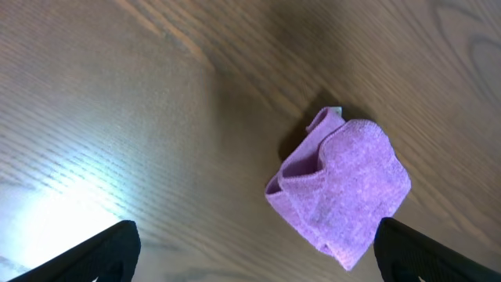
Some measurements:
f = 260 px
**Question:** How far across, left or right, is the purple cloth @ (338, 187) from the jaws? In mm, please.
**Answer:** 97 right

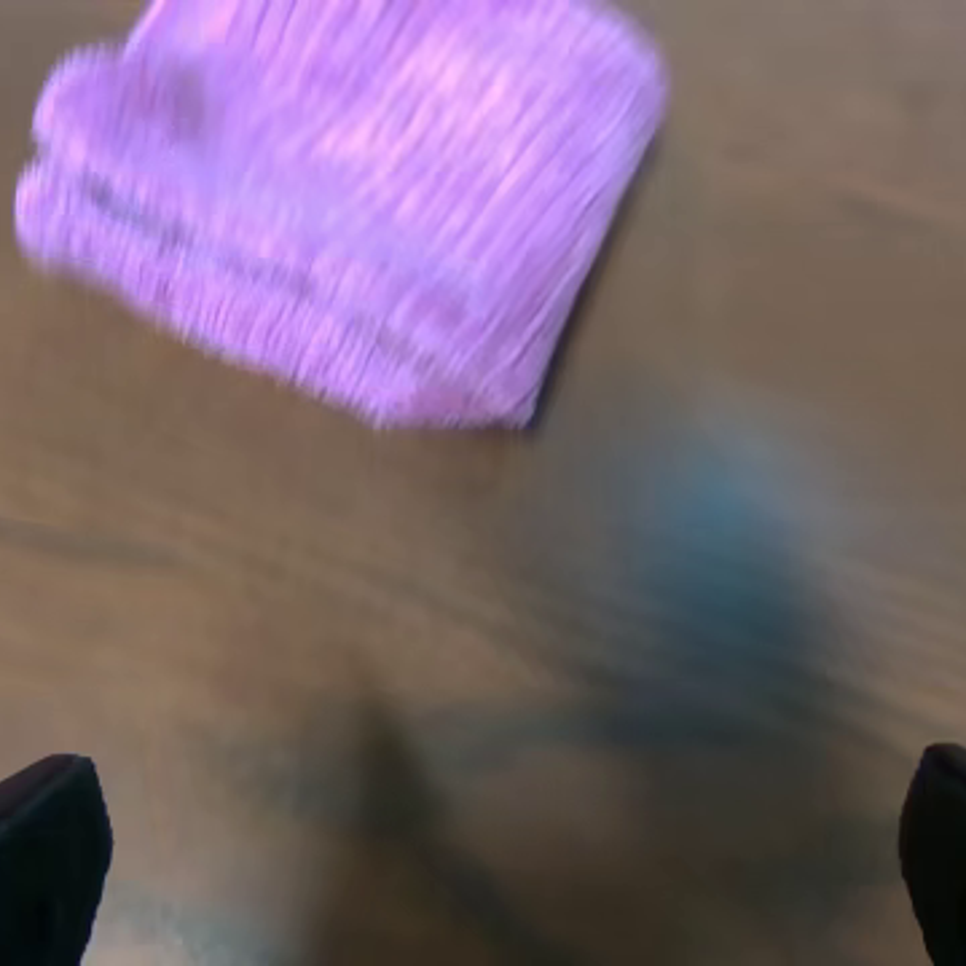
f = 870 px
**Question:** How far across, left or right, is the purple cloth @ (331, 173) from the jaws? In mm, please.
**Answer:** 44 left

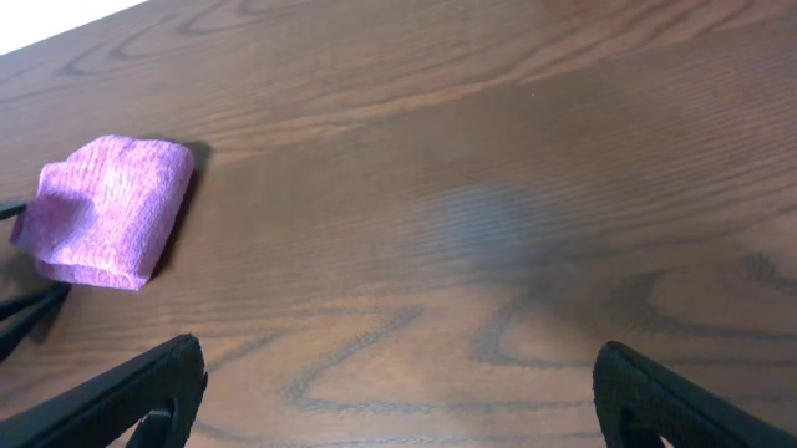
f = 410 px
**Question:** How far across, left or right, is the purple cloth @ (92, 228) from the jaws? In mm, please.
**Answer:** 278 left

